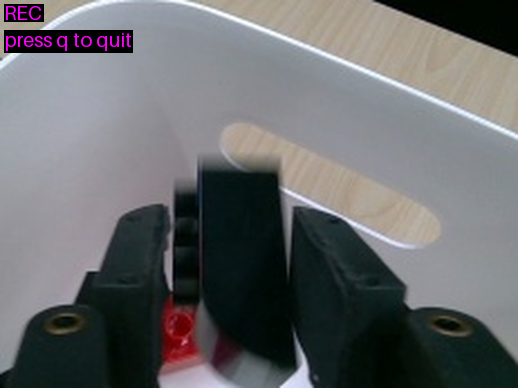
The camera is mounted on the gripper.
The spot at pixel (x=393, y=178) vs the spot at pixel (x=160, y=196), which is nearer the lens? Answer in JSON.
{"result": "spot at pixel (x=393, y=178)"}

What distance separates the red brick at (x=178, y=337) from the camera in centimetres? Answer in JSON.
{"result_cm": 21.3}

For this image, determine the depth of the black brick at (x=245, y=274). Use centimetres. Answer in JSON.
{"result_cm": 9.6}

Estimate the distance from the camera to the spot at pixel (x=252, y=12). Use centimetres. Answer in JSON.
{"result_cm": 39.6}

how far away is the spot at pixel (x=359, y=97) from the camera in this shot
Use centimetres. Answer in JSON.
{"result_cm": 14.9}

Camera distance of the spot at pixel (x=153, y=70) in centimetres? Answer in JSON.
{"result_cm": 16.6}

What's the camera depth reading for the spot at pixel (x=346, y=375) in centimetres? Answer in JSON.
{"result_cm": 7.7}

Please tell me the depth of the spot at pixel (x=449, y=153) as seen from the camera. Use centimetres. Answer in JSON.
{"result_cm": 15.0}

